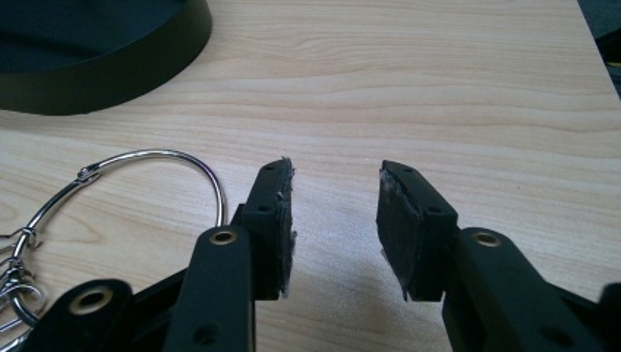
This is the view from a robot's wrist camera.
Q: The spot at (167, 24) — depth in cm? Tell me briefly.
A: I'd estimate 18.1 centimeters.
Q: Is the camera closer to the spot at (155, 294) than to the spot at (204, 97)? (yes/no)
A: Yes.
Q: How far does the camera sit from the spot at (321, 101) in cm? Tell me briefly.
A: It's about 18.0 centimeters away.
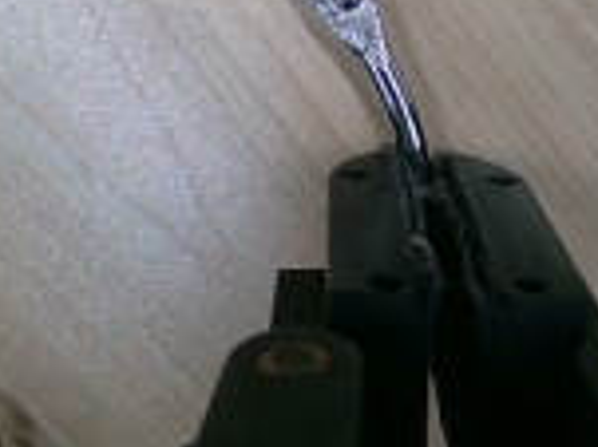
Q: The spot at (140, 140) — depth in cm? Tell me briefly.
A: I'd estimate 11.0 centimeters.
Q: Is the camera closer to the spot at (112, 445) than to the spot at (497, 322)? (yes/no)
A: No.
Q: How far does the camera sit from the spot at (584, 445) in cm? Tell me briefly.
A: It's about 6.8 centimeters away.
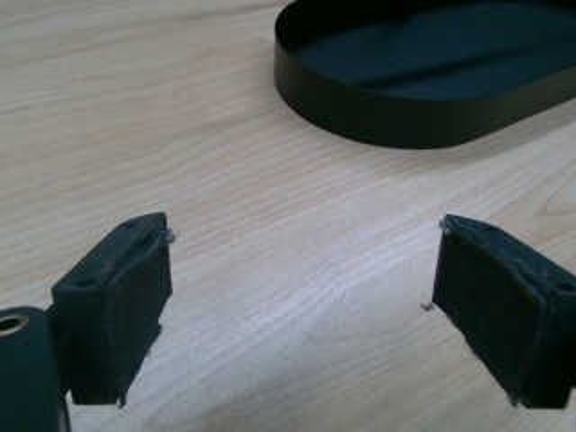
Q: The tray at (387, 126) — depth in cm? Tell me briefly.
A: I'd estimate 20.7 centimeters.
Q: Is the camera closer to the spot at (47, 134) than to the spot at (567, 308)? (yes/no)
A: No.
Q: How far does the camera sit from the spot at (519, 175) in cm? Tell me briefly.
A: It's about 20.6 centimeters away.
